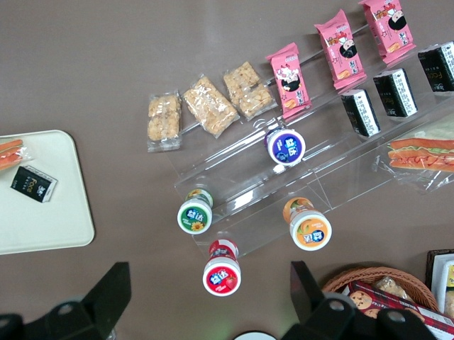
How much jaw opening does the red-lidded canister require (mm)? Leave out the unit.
51
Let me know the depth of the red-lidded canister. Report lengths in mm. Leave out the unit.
386
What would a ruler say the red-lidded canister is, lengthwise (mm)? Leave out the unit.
91
